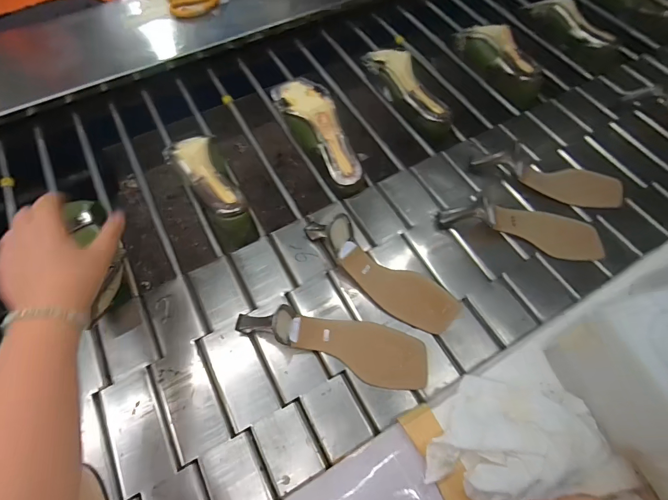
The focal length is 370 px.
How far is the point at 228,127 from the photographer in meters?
0.837

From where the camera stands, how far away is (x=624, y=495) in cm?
34.0

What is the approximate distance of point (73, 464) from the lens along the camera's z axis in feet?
0.952

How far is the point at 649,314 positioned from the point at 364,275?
0.297 metres

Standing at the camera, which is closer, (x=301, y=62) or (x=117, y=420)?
(x=117, y=420)

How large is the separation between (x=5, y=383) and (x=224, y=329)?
229 millimetres

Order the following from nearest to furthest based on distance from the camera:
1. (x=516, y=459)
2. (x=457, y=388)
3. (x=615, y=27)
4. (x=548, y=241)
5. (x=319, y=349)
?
(x=516, y=459), (x=457, y=388), (x=319, y=349), (x=548, y=241), (x=615, y=27)

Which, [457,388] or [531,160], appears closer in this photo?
[457,388]

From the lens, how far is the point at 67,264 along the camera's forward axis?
0.340 m

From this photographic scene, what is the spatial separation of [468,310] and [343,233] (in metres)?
0.194

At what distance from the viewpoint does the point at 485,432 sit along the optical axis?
1.160 ft

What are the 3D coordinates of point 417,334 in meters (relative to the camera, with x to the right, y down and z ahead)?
(0.108, 0.110, 0.474)

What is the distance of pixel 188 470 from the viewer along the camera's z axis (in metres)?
0.408

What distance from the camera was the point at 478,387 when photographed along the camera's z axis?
0.385 m

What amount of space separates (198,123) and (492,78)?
1.842 ft

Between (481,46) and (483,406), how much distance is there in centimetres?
65.5

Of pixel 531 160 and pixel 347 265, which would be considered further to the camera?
pixel 531 160

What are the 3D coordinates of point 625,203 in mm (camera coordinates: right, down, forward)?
(461, -74, 580)

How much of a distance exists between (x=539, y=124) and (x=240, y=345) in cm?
64.4

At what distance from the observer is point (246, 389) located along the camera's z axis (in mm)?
442

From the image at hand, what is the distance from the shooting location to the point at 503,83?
2.261 feet

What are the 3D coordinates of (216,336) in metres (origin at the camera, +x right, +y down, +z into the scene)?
(-0.153, 0.112, 0.476)

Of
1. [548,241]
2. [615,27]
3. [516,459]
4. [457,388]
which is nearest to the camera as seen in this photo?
[516,459]
